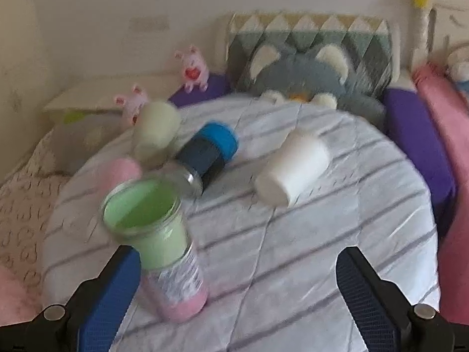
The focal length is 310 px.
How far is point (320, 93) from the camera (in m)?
1.00
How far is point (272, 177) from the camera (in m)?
0.35
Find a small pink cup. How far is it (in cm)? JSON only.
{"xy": [118, 173], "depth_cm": 38.7}
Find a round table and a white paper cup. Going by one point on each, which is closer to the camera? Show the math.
Round table: at (292, 278), depth ≈ 29.4 cm
White paper cup: at (292, 169), depth ≈ 36.3 cm
Depths: 29.4 < 36.3
Closer: round table
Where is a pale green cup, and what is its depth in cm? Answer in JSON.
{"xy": [156, 129], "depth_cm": 46.8}
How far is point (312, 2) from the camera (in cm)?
114.5
